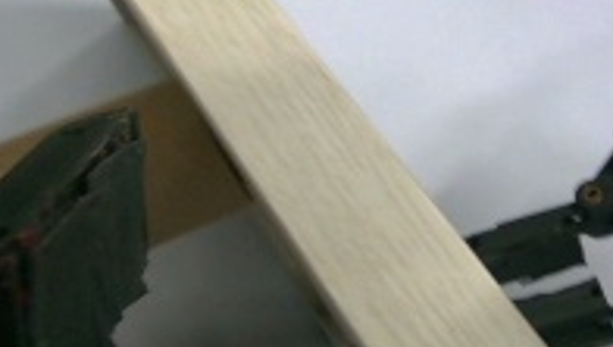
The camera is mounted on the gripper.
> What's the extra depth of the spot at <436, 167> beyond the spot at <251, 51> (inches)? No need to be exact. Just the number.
9
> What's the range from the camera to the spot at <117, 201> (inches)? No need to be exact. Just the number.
3
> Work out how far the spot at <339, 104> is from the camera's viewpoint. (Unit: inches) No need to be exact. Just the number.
4
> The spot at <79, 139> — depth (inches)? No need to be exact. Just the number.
3
